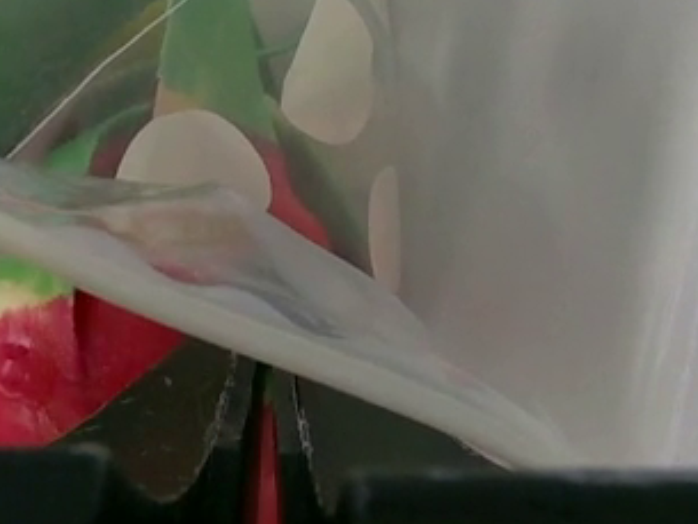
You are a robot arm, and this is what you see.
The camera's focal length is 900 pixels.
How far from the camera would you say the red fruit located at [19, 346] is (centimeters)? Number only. 14.5
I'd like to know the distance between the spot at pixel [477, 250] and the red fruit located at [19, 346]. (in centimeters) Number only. 10.4
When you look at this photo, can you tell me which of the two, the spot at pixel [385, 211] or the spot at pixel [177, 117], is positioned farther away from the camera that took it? spot at pixel [385, 211]
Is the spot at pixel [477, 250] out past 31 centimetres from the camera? No.
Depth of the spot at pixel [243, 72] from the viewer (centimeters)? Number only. 18.4
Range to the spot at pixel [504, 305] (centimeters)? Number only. 20.4
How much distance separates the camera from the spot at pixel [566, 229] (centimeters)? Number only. 19.7
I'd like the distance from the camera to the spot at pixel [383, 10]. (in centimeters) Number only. 21.3
